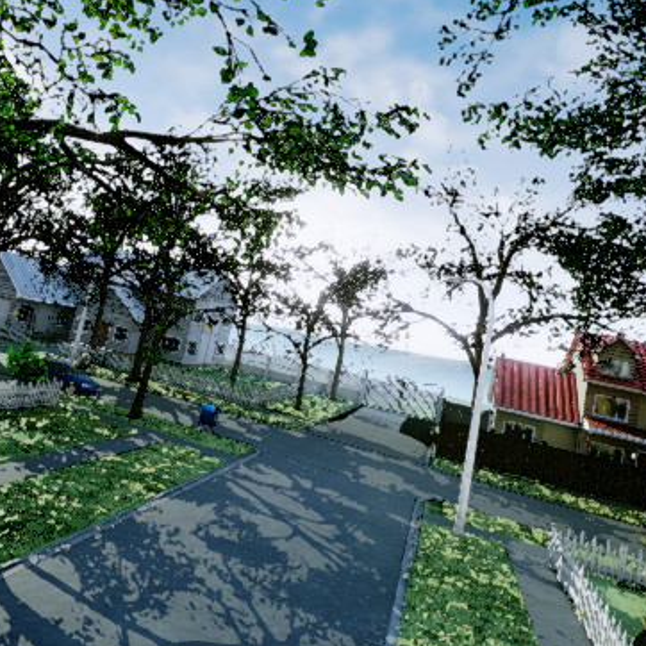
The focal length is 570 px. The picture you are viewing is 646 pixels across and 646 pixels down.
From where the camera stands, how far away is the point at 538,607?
15.7 meters

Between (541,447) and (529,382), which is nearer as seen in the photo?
(541,447)

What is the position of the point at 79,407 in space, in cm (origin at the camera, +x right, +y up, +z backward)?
(-1099, -362, -2539)

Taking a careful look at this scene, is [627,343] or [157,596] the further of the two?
[627,343]

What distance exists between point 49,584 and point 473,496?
2053cm

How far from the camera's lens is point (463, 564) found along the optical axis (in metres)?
17.7

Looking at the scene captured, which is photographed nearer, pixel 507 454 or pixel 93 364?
pixel 507 454

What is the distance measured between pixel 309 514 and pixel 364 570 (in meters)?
3.64

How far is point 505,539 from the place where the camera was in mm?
21523

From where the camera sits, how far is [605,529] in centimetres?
2760

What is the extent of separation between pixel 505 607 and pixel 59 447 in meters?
13.6

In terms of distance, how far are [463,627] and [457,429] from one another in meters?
23.4

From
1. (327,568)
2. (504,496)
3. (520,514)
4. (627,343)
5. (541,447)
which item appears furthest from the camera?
(627,343)

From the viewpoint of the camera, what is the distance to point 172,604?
444 inches

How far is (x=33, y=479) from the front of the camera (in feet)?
50.1

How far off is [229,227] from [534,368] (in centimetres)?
2421

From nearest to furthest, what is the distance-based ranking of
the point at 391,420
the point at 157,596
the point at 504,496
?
1. the point at 157,596
2. the point at 504,496
3. the point at 391,420

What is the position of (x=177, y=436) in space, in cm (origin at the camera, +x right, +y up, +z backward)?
(-635, -464, -2488)

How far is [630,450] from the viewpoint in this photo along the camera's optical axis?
129 feet

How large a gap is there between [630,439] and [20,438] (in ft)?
111

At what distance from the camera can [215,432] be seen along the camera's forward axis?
91.1 ft

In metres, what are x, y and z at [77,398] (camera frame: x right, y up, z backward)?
(-12.02, -3.51, -27.51)

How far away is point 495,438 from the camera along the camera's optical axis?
36.0 meters
